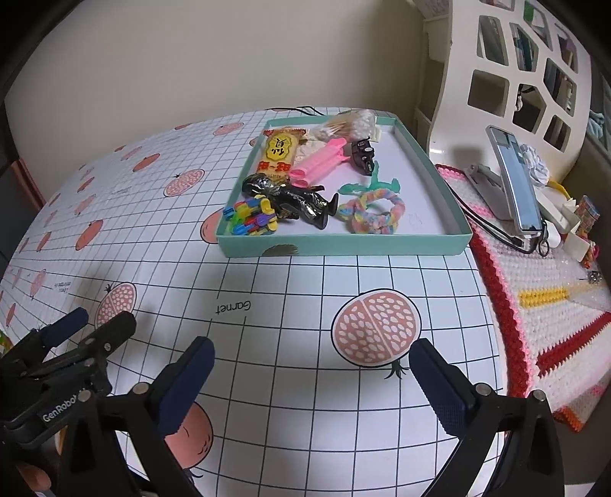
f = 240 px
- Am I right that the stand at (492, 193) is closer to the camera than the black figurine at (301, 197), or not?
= No
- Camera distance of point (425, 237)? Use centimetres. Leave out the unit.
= 18.5
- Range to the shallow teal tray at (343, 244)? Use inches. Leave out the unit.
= 7.8
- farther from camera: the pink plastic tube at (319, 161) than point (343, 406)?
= Yes
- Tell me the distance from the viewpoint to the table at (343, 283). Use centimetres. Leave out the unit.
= 19.3
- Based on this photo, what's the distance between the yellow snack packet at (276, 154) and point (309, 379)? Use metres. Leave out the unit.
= 0.238
